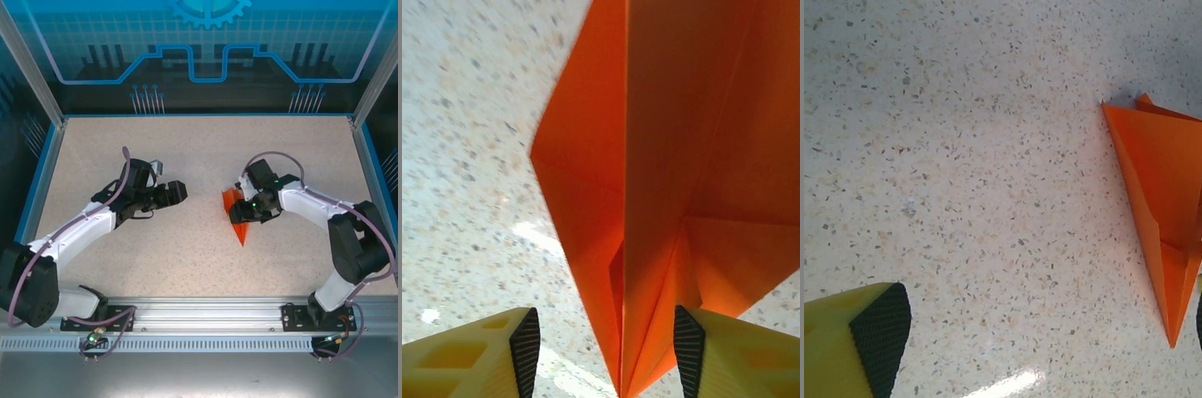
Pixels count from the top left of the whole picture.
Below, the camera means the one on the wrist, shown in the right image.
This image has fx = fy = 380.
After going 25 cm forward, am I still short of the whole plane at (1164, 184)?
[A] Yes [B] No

B

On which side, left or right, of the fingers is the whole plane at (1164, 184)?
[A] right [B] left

A

